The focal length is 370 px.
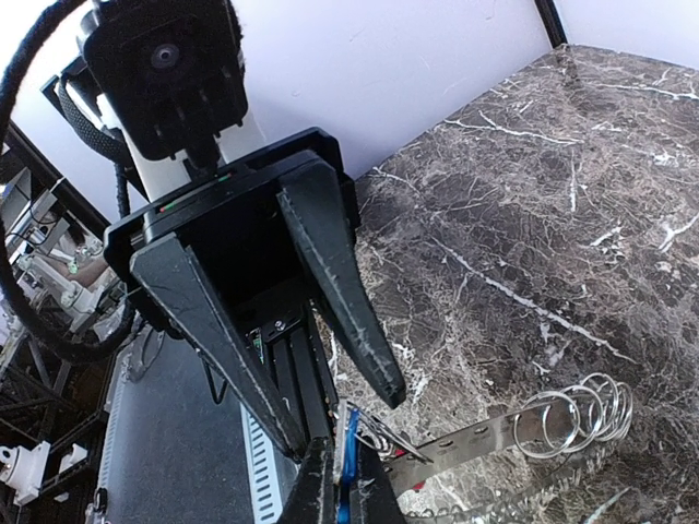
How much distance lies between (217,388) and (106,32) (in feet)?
1.619

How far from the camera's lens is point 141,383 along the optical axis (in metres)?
0.622

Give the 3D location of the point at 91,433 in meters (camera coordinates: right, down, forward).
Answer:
(-0.508, 0.350, 0.597)

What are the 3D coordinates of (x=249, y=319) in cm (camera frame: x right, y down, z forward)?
(-3.9, 2.4, 15.9)

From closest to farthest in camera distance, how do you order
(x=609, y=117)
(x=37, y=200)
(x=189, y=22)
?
(x=189, y=22)
(x=609, y=117)
(x=37, y=200)

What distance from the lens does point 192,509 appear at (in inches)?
13.90

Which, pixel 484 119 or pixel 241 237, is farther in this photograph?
pixel 484 119

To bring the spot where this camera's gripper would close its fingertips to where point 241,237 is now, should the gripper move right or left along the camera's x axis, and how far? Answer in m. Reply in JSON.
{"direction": "left", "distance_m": 0.036}

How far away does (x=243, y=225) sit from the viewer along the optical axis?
13.0 cm

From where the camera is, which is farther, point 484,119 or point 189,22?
point 484,119

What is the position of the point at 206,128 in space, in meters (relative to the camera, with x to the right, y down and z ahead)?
(-0.038, -0.039, 0.098)

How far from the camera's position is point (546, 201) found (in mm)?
379

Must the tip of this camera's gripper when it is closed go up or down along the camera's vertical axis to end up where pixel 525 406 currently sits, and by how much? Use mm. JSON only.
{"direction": "down", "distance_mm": 61}

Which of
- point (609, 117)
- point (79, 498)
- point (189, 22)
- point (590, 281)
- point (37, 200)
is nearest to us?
point (189, 22)

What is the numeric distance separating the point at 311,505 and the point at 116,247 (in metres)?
0.113

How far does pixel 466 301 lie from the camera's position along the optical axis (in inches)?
14.14

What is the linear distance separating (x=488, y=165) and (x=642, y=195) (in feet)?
0.732

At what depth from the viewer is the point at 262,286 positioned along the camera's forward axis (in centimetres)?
15.3

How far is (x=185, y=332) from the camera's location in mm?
101

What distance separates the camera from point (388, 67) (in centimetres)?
62.2

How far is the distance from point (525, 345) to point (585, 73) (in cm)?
51.7

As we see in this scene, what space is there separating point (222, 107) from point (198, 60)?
17mm

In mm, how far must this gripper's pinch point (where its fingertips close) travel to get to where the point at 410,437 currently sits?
233

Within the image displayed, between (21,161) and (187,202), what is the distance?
27.16 inches

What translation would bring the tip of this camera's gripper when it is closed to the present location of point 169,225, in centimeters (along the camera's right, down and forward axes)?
(-5.8, -6.5, 2.5)

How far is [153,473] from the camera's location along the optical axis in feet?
1.416
